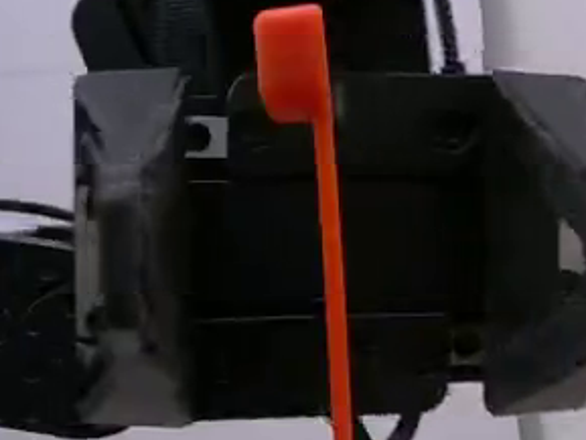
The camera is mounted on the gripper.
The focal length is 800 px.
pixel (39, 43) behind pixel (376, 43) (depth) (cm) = 63
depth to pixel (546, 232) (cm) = 14
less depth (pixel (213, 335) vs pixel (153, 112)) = pixel (153, 112)
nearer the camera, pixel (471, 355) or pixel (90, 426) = pixel (471, 355)
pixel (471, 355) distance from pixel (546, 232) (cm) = 4
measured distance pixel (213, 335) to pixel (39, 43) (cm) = 72
